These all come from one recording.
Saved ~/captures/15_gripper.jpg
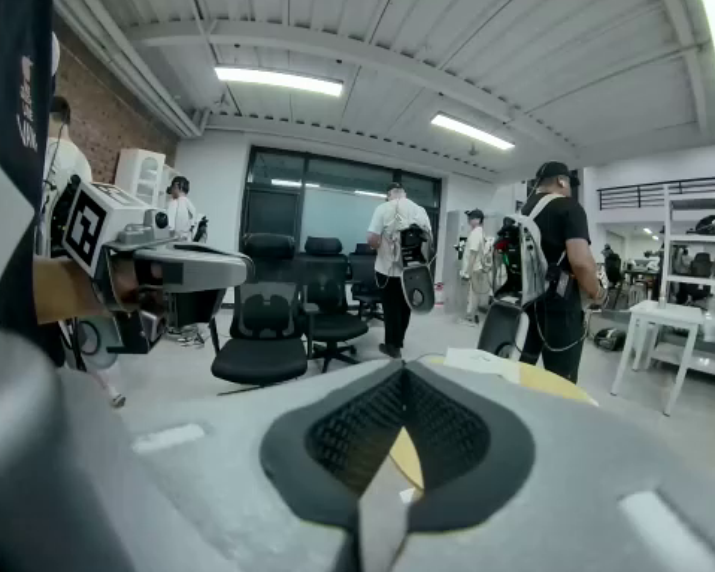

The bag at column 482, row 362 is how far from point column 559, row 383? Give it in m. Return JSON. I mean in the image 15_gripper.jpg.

{"result_m": 0.28}

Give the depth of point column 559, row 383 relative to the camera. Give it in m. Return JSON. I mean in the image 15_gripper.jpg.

{"result_m": 0.54}

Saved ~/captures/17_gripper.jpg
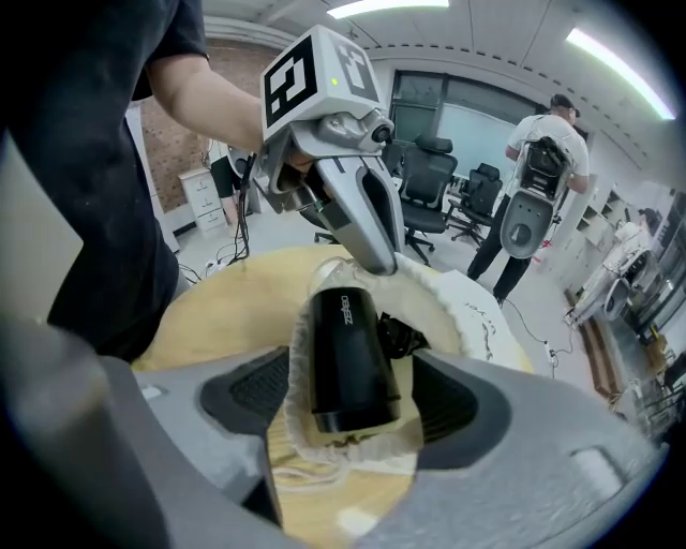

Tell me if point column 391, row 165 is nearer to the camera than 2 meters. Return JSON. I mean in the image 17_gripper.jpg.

{"result": true}

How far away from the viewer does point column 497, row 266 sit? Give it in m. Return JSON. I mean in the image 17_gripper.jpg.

{"result_m": 1.66}

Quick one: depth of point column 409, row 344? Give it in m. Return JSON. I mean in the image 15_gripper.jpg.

{"result_m": 2.56}

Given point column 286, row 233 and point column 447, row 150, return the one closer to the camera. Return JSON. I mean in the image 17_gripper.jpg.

{"result": "point column 447, row 150"}

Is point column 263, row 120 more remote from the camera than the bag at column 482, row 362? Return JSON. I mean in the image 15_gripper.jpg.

{"result": true}

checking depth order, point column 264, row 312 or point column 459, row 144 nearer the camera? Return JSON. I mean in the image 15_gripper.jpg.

{"result": "point column 264, row 312"}

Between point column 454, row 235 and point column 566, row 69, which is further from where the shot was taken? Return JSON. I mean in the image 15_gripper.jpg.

{"result": "point column 454, row 235"}

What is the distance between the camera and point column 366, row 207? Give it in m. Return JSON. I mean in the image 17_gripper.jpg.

{"result_m": 0.11}

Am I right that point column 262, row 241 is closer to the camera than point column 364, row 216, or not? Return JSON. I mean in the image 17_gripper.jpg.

{"result": false}

